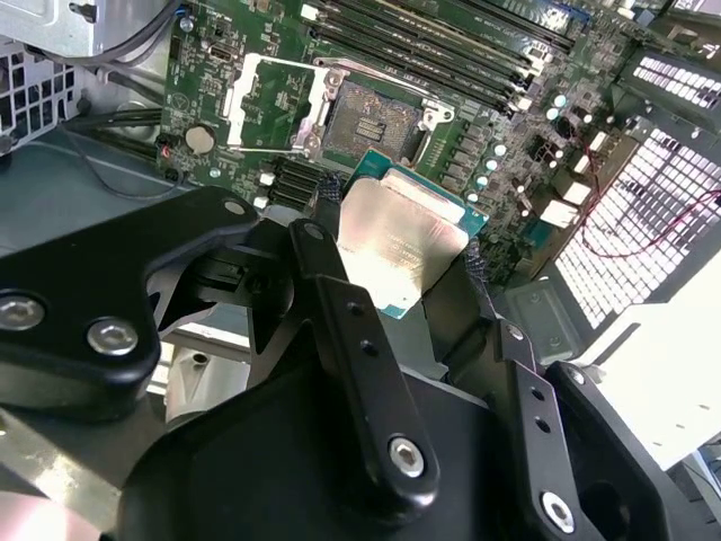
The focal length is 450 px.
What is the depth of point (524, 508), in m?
0.066
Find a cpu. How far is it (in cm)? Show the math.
Position in the image: (404, 237)
Opposite edges: (342, 199), (444, 272)
Size in pixels = √((444 - 342)² + (272 - 199)²) = 125 px
Actual size ≈ 4.1 cm
Depth = focal length × actual size / size in pixels = 450 × 4.1 / 125 = 14.8 cm
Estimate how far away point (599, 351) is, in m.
0.261
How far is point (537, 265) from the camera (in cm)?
35.2
